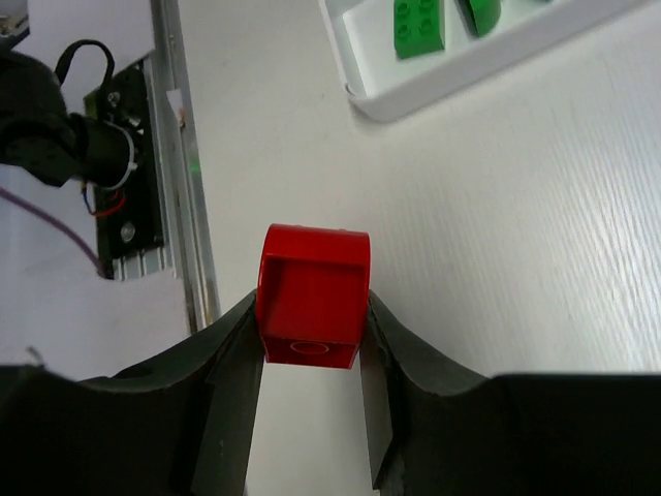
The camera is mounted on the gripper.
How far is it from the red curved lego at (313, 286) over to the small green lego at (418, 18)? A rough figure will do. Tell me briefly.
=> Somewhere around 24 cm.
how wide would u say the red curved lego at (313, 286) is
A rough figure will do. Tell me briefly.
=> Looks like 3 cm.
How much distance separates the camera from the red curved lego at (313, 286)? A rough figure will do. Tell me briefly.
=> That's 12 cm.
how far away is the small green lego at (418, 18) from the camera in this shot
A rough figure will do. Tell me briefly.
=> Estimated at 27 cm.
